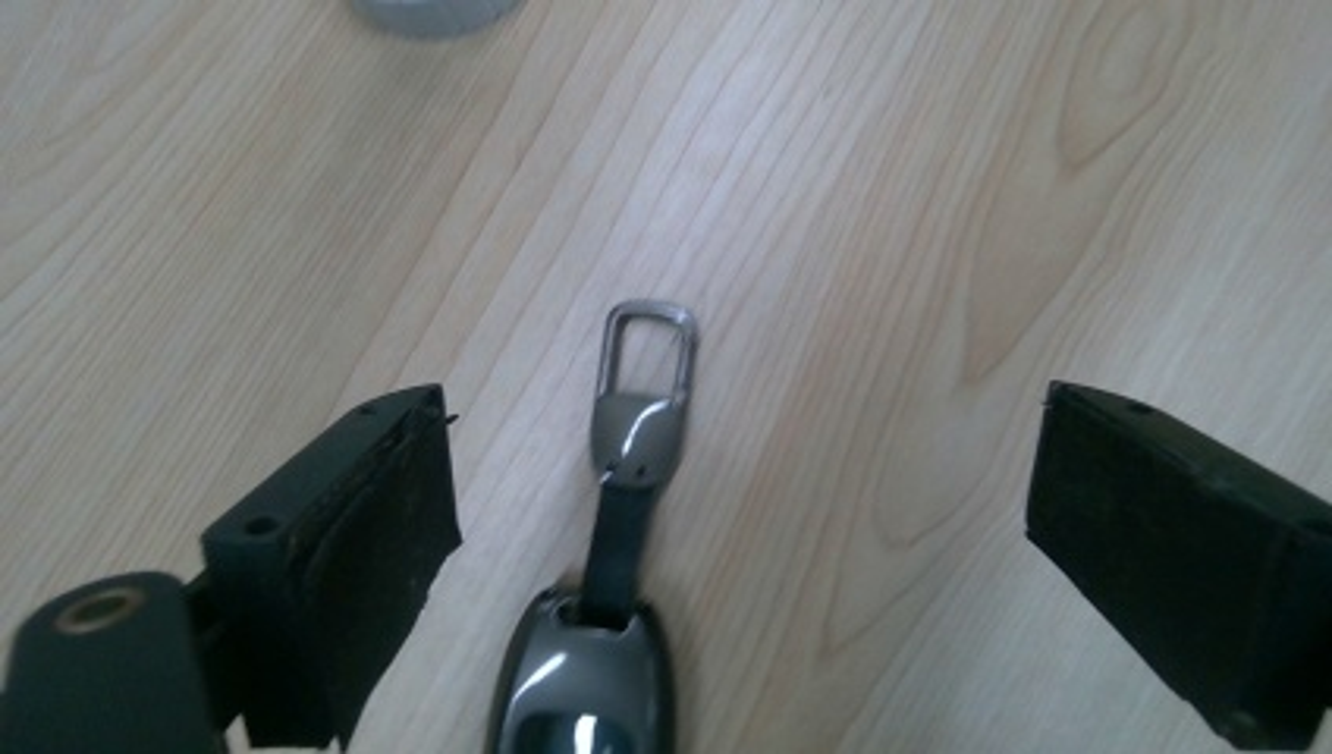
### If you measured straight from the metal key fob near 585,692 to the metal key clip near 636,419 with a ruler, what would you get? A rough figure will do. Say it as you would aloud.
six centimetres

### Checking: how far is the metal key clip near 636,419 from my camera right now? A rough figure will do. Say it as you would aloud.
fifteen centimetres

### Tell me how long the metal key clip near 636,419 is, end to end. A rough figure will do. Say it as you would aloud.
four centimetres

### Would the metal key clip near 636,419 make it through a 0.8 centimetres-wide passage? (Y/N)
N

